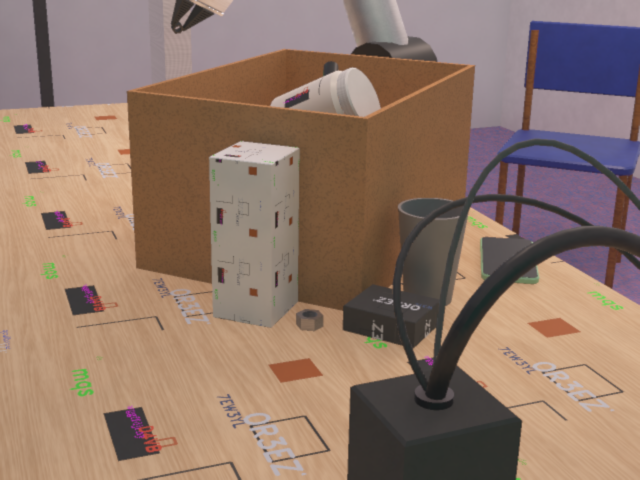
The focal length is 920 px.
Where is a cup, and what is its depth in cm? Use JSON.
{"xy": [429, 247], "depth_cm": 100.0}
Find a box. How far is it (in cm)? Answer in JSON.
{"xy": [380, 317], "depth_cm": 94.5}
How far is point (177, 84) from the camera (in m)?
1.138
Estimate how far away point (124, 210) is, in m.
1.345
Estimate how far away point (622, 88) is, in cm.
319.6
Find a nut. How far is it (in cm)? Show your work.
Pixel: (309, 320)
Edges: (296, 320), (322, 320)
Size in pixels = 322 − 296 = 26 px
Real size ≈ 2.8 cm
Distance = focal length × real size / size in pixels = 920 × 2.8 / 26 = 99.1 cm
